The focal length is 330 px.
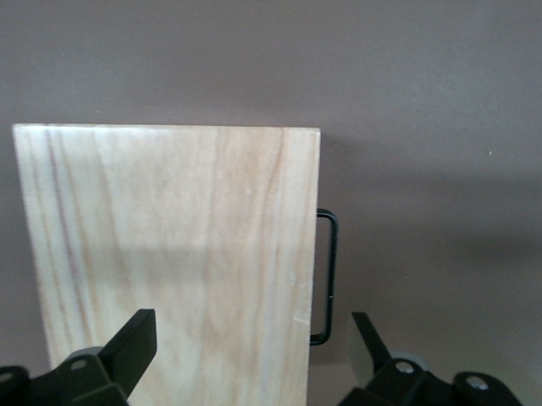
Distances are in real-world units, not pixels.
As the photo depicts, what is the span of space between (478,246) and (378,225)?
17.7cm

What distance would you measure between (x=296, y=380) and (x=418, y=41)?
0.474 m

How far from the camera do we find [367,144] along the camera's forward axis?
0.496 metres

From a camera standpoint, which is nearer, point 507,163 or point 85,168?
point 85,168

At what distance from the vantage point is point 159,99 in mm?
467

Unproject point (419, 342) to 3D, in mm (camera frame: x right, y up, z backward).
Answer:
(260, -242, -581)

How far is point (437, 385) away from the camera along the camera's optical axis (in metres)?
0.104

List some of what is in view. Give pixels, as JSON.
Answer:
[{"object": "handle", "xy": [329, 275]}]

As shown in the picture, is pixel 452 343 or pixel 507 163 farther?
pixel 452 343

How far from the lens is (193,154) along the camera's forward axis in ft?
0.925

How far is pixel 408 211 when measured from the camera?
1.717 ft

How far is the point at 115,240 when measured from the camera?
29.7 cm

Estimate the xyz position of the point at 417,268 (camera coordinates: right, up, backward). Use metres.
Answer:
(0.242, -0.104, -0.547)

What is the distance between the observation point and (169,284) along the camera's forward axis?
309 millimetres

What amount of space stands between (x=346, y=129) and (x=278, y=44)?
156 mm

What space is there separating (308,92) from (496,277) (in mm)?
447

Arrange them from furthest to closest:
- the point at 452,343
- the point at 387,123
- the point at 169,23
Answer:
the point at 452,343, the point at 387,123, the point at 169,23

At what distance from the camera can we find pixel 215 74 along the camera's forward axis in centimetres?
46.3
